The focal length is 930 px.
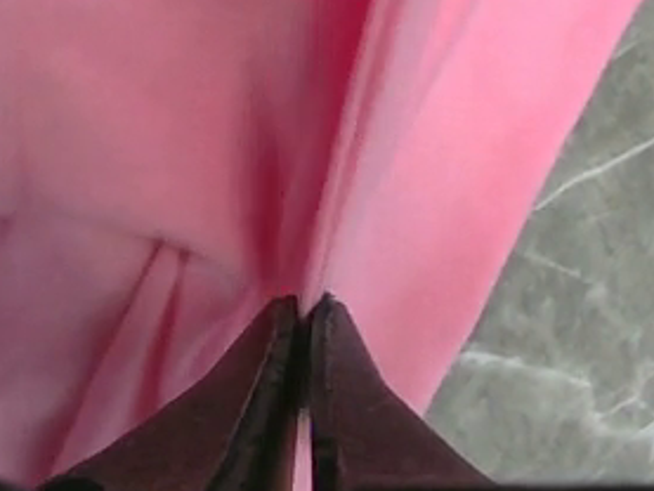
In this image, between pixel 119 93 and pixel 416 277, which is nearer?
pixel 119 93

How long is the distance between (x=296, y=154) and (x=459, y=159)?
46 mm

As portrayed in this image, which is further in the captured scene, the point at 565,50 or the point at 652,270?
the point at 652,270

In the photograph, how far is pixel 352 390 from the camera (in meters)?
0.104

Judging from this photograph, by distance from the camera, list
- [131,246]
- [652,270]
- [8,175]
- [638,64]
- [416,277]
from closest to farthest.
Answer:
[8,175] → [131,246] → [416,277] → [638,64] → [652,270]

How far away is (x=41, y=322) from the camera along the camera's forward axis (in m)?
0.155

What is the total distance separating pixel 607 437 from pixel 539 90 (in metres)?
0.152

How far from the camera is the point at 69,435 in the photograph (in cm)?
16.7

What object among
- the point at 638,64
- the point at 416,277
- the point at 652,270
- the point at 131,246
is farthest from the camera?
the point at 652,270

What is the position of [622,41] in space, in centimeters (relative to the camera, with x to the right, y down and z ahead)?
(7.3, -5.0, 22.6)

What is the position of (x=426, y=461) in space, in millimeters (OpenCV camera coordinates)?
(9, 19, 84)

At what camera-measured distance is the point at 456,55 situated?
183mm

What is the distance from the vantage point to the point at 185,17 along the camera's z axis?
0.144 metres

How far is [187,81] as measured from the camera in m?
0.149

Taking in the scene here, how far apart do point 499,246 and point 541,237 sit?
0.108ft

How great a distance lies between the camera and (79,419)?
166 mm

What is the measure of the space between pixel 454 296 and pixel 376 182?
43 mm

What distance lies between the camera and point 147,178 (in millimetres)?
151

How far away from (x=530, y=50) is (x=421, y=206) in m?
0.041

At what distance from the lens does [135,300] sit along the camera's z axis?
162 mm

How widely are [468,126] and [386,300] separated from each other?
40 mm

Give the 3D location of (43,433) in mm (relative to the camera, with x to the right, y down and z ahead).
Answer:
(-49, 33, 164)

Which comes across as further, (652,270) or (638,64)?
(652,270)
